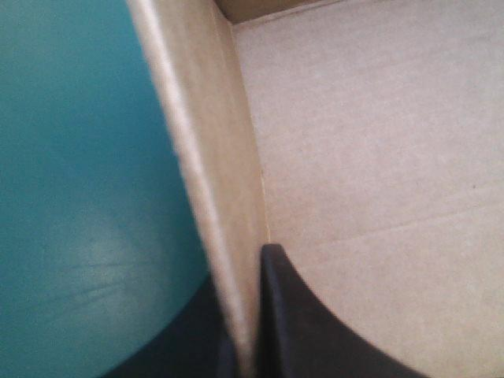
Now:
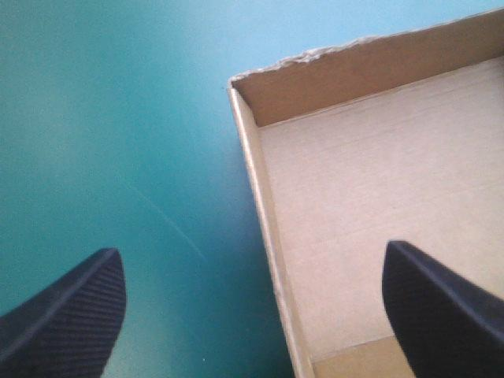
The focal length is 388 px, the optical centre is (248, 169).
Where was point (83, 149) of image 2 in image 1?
out of view
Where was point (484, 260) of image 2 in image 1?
out of view
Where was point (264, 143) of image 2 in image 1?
[242, 59]
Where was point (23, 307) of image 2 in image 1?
on the gripper
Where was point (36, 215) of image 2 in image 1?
out of view
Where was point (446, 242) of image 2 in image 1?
out of view
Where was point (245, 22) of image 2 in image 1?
out of view
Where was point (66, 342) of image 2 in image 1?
on the gripper
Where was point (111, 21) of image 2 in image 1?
out of view
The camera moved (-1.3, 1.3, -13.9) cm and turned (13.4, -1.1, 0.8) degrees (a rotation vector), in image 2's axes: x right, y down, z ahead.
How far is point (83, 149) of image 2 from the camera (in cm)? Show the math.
Match in image 1: out of view, so can't triangulate
Depth by eye ≈ 32.2 cm
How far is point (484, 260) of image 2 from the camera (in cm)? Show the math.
Match in image 1: out of view, so can't triangulate
Depth by eye ≈ 28.1 cm
